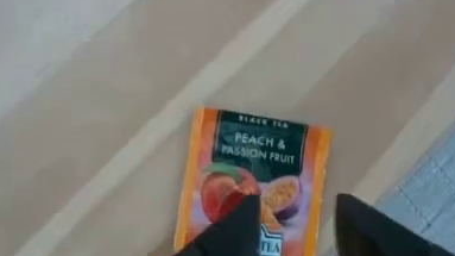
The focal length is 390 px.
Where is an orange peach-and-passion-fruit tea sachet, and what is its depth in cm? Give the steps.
Location: (257, 155)
Edge pixels: (183, 187), (319, 208)
Apparent span = √((319 − 183)² + (208 − 187)²) = 138 px
Actual span ≈ 6.4 cm
Depth = focal length × actual span / apparent span = 390 × 6.4 / 138 = 18.1 cm
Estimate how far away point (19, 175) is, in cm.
16.5
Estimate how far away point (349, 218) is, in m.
0.093
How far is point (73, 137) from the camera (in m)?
0.170
